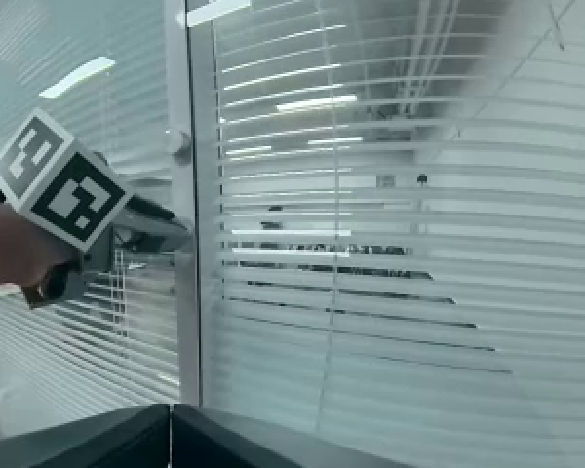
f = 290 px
[request] Which of the point at <90, 162> or the point at <211, 82> is the shorter distance from the camera?
[reply] the point at <90, 162>
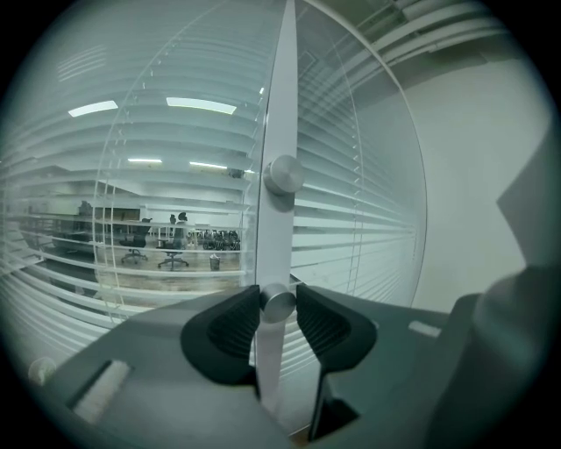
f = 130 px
[request] Which of the point at <270, 141> or the point at <311, 300> is the shorter distance from the camera?
[reply] the point at <311, 300>
